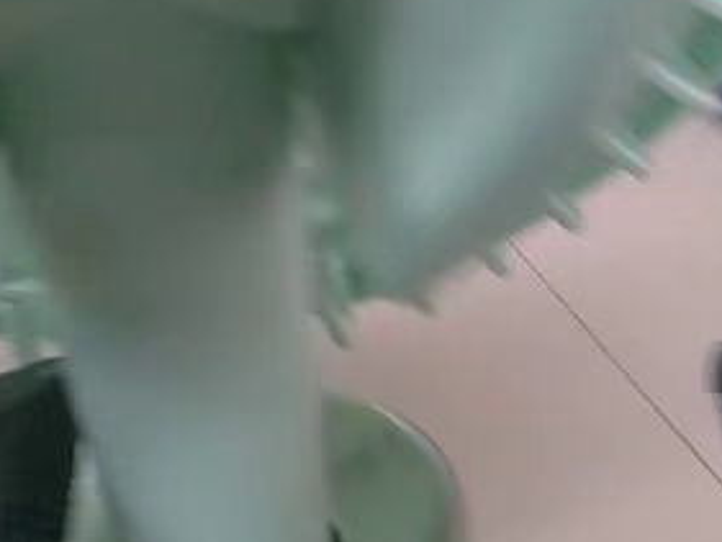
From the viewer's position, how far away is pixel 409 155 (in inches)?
2.46

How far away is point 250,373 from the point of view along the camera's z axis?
7.7cm

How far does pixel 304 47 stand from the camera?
62 mm

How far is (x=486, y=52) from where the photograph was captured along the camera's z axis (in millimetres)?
62

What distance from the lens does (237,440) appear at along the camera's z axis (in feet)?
0.264

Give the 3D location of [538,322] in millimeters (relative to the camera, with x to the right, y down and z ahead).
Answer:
(49, 15, 286)

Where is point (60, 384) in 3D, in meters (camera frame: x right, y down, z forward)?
(-0.026, 0.010, 0.084)

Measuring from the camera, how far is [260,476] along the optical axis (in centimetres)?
8.4

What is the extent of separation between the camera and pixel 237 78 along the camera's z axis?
0.202ft

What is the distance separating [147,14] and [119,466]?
0.039 metres

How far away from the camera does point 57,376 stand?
84 mm

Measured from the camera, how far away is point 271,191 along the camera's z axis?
6.8 cm

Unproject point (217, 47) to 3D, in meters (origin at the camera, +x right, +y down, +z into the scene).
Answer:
(-0.009, -0.013, 0.060)

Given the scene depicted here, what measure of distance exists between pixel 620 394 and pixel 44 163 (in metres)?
0.222
